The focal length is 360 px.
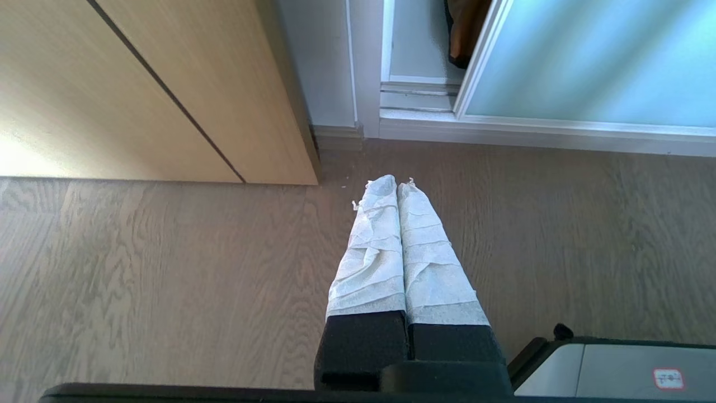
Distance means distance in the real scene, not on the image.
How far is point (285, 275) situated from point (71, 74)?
0.455m

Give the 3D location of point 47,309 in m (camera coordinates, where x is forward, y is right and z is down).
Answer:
(0.704, -0.610, 0.199)

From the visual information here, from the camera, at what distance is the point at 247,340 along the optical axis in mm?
677

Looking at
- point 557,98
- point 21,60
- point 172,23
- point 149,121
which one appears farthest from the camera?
point 557,98

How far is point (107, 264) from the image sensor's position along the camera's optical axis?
0.728 m

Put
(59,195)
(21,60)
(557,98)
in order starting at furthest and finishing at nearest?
(59,195), (557,98), (21,60)

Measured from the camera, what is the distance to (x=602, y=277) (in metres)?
0.722

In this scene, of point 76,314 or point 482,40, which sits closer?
point 482,40

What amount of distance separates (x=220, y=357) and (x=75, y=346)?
278mm

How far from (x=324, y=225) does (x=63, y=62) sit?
0.479 meters

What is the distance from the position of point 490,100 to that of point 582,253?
1.191 ft

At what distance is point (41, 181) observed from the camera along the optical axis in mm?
789

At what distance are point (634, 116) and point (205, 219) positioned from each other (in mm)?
883

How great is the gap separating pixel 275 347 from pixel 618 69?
2.492 feet

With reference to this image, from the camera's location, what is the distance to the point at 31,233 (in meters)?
0.756

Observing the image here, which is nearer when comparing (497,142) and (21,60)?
(21,60)

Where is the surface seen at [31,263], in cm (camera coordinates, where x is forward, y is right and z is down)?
(73.6, -66.9, 11.5)

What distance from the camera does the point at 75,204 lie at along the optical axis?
2.520 feet

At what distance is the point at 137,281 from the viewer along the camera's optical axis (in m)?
0.716

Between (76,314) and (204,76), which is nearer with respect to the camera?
(204,76)

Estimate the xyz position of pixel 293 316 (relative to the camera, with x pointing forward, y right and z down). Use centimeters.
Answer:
(69.1, -12.6, 20.7)

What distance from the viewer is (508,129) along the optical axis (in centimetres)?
76.6

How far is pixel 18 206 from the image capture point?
2.547ft
